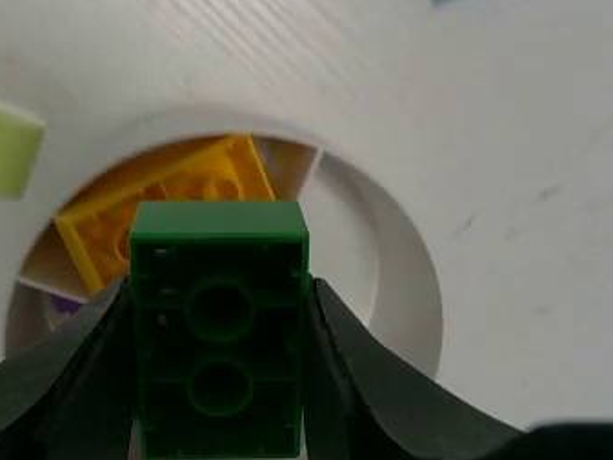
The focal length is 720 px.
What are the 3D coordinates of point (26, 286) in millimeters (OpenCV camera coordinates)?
(-92, 19, 229)

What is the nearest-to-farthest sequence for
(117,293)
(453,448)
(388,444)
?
(453,448), (388,444), (117,293)

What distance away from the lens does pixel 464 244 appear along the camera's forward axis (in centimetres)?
34.9

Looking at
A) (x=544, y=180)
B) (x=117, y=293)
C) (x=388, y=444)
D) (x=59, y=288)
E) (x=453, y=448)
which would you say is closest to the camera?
(x=453, y=448)

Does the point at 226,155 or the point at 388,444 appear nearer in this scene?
the point at 388,444

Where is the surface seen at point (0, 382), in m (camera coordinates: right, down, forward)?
(-0.038, 0.019, 0.087)

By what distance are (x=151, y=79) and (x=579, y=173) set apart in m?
0.21

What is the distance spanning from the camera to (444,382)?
369mm

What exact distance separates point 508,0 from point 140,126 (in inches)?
6.75

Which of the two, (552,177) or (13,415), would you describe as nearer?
(13,415)

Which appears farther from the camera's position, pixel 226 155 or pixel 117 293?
pixel 226 155

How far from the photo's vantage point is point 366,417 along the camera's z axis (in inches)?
3.12

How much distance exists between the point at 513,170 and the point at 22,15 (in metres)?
0.23

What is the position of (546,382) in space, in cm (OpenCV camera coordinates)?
(12.4, 7.9, 38.1)

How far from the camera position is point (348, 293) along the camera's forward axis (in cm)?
32.6

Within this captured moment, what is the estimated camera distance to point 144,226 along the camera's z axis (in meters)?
0.13

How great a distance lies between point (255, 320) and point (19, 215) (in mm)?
203

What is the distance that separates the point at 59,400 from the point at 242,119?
9.35 inches

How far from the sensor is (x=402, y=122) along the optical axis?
12.83 inches

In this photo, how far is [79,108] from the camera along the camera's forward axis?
0.966ft

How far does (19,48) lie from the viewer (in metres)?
0.28

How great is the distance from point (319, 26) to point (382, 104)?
45 millimetres

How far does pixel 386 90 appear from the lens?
0.32 meters
